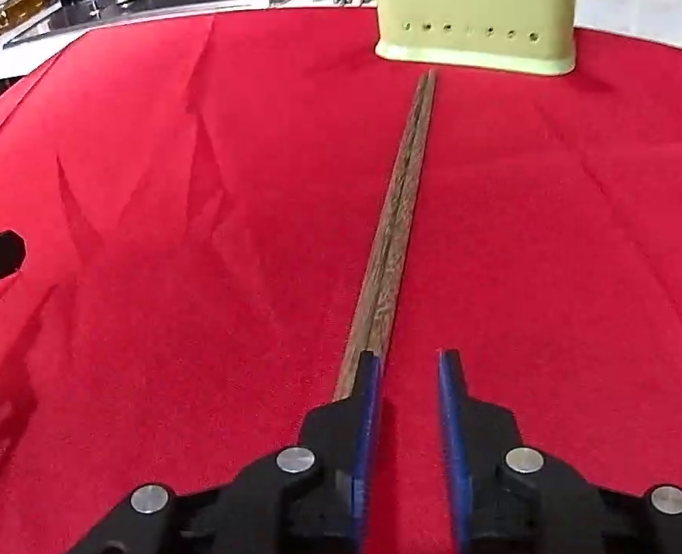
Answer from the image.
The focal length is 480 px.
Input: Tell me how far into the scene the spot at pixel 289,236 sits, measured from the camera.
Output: Approximately 20.8 cm.
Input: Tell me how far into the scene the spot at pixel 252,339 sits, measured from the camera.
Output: Approximately 17.5 cm.
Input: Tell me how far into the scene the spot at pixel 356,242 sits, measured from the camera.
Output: Approximately 19.9 cm.
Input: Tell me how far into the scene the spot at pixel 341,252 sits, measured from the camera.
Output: Approximately 19.7 cm.
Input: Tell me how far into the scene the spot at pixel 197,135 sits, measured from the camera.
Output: Approximately 28.0 cm.
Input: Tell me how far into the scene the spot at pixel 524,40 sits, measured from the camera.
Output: Approximately 26.3 cm.
